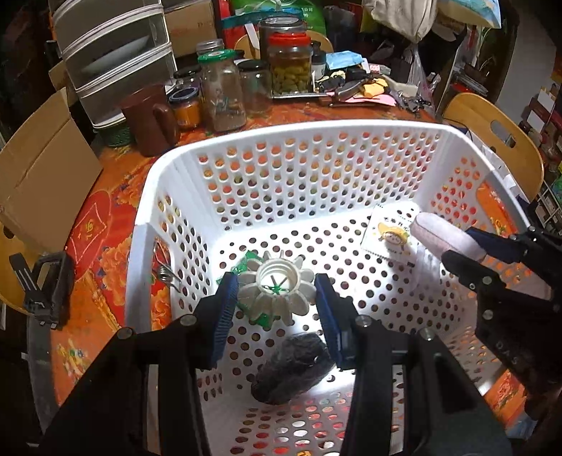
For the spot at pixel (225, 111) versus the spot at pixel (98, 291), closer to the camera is the spot at pixel (98, 291).
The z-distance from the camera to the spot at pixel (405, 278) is 20.4 centimetres.
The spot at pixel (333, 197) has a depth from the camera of 23.2 centimetres.
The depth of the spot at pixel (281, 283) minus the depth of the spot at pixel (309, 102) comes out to -30.4 centimetres.
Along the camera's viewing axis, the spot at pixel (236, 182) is 18.8 centimetres out.
